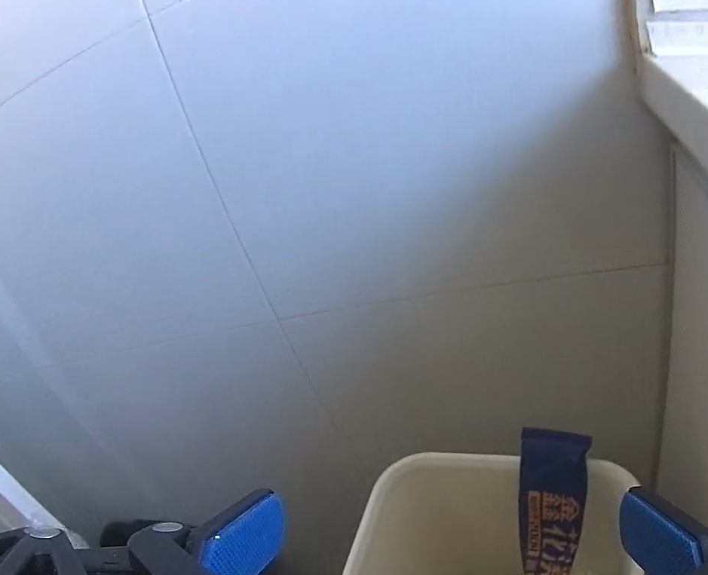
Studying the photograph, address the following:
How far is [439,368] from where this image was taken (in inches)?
19.72

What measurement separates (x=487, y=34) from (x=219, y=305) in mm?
312

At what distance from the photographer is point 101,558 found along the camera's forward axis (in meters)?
0.081

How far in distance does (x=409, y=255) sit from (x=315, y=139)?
0.380 ft

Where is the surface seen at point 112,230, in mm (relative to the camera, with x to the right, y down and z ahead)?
(-213, -54, 470)

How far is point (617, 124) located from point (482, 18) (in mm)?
120

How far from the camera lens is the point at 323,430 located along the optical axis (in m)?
0.564

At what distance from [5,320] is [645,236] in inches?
24.87

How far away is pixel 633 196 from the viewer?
386mm

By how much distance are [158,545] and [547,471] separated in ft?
1.135

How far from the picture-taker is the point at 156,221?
0.459m

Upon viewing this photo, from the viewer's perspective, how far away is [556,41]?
33.8cm

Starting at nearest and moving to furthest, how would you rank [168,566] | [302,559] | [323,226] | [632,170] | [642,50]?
[168,566] < [642,50] < [632,170] < [323,226] < [302,559]

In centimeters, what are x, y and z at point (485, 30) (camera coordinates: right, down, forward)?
(7.9, -17.2, 34.3)

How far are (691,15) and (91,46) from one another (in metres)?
0.423

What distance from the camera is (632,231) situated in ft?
1.318

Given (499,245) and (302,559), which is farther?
(302,559)

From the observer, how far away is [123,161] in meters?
0.432

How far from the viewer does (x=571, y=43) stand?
33.7cm

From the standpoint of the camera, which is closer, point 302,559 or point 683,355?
point 683,355

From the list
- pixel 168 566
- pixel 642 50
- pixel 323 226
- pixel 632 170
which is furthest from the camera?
pixel 323 226

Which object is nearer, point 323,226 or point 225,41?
point 225,41

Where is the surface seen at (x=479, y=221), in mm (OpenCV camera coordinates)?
(92, -51, 419)
